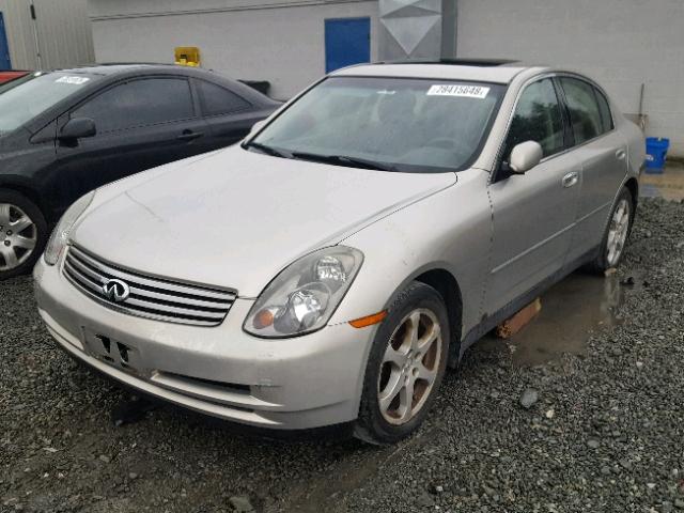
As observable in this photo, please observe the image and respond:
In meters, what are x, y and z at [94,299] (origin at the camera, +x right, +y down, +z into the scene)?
(-1.00, 0.17, 2.73)

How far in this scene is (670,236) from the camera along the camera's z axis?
19.6 feet

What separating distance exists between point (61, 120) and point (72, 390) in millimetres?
2521

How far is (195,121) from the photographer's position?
5.77m

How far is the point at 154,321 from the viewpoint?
2518 millimetres

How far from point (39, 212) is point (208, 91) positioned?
1.86 m

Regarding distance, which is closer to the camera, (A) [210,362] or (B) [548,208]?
(A) [210,362]

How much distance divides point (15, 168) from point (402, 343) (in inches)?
132

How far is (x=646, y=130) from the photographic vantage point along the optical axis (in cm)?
934

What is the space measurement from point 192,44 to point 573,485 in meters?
12.3

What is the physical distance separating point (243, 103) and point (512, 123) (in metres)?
3.27

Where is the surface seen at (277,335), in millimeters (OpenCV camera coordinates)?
(-229, 278, 2396)

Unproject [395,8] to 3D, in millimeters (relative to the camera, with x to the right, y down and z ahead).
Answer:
(809, -3723, 10141)

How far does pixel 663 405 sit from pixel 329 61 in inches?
371

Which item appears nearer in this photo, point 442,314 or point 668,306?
point 442,314

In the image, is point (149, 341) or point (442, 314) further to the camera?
point (442, 314)

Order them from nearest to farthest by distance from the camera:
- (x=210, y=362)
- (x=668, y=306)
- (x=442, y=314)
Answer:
1. (x=210, y=362)
2. (x=442, y=314)
3. (x=668, y=306)

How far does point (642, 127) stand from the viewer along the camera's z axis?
30.4ft

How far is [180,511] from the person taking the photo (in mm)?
2506

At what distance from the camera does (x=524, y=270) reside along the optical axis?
3607mm

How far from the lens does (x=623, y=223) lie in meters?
5.12

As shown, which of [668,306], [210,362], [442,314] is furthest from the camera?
[668,306]

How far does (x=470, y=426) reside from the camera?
305 centimetres
